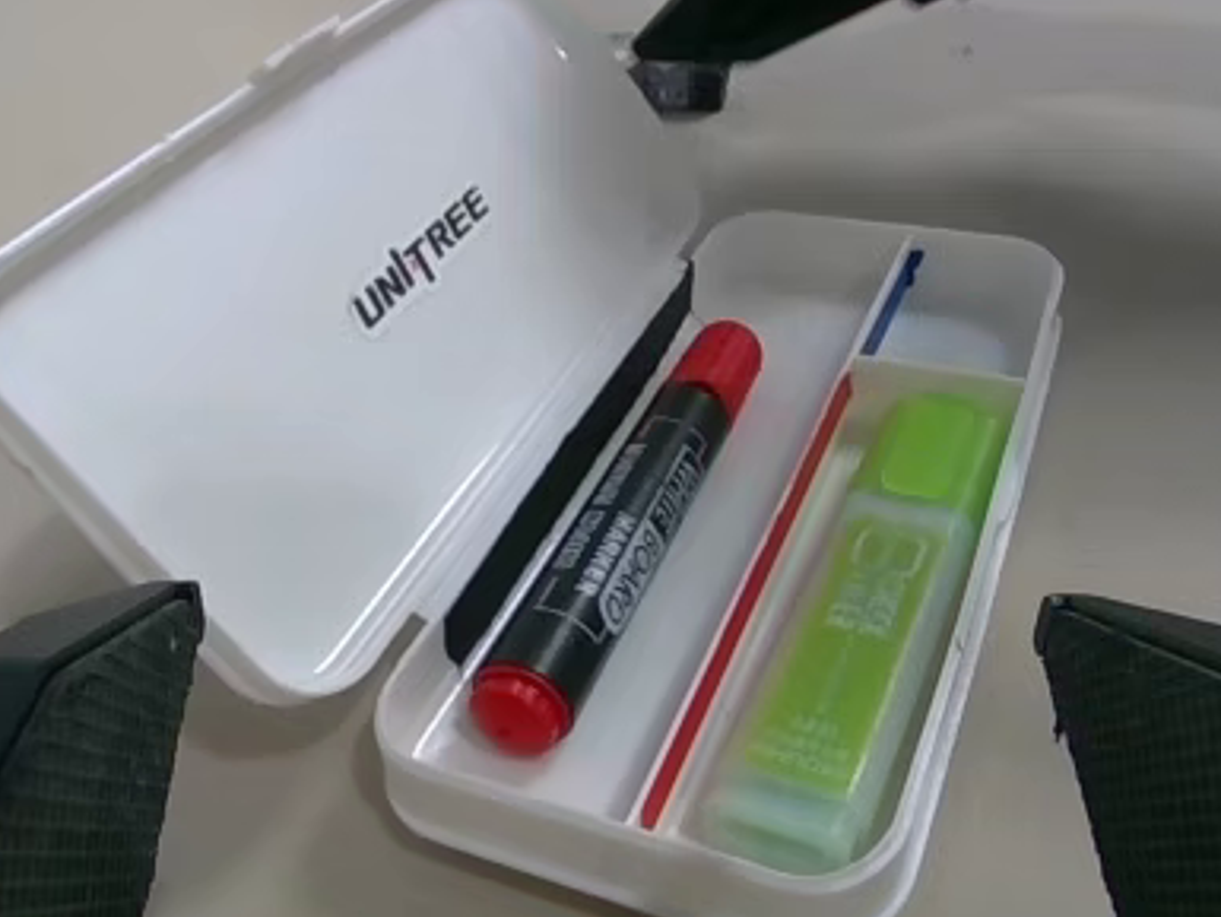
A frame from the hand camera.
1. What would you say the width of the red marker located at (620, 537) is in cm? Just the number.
1.8
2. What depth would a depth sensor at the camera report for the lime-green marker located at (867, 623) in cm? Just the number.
20.8
